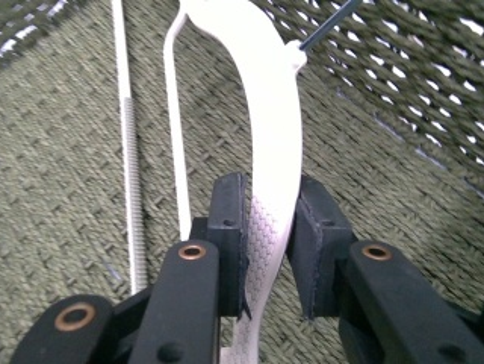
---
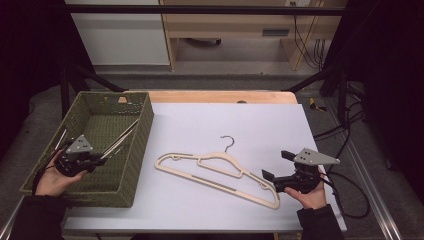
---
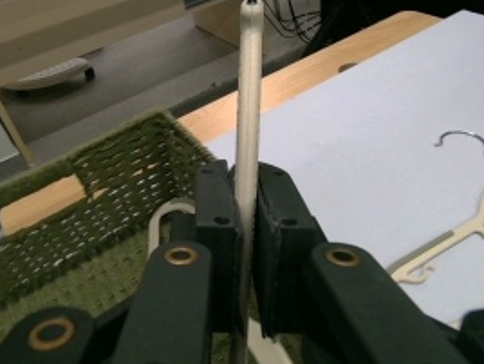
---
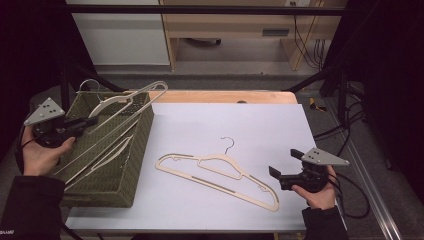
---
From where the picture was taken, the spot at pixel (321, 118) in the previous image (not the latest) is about 20.2 inches away.
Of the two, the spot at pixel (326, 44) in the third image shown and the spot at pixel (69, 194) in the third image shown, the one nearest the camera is the spot at pixel (69, 194) in the third image shown.
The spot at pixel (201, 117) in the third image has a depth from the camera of 22.3 inches.
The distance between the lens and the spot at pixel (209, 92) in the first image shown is 8.3 inches.
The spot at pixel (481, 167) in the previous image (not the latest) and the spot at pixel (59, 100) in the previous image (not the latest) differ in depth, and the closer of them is the spot at pixel (481, 167) in the previous image (not the latest).
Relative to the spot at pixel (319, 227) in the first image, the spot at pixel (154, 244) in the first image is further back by 4.2 inches.
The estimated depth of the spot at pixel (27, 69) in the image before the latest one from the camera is 49.8 inches.
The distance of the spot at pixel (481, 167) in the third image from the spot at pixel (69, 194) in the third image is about 18.0 inches.
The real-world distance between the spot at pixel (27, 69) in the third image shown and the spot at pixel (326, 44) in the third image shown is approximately 46.0 inches.
